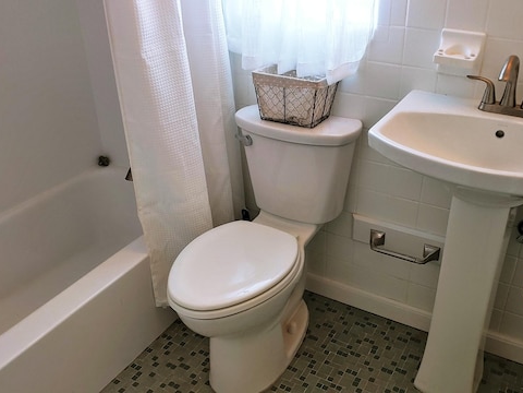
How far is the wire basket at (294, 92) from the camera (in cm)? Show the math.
Opposite edges: (252, 81), (333, 102)
Real size ≈ 25.5 cm
Apparent size = √((333 - 252)² + (102 - 81)²) = 84 px
Focal length ≈ 510 px
Depth = focal length · real size / apparent size = 510 · 25.5 / 84 = 154.8 cm
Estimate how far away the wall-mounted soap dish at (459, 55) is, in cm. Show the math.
Opposite edges: (433, 54), (481, 62)
Real size ≈ 13.1 cm
Apparent size = √((481 - 433)² + (62 - 54)²) = 49 px
Depth = focal length · real size / apparent size = 510 · 13.1 / 49 = 136.3 cm
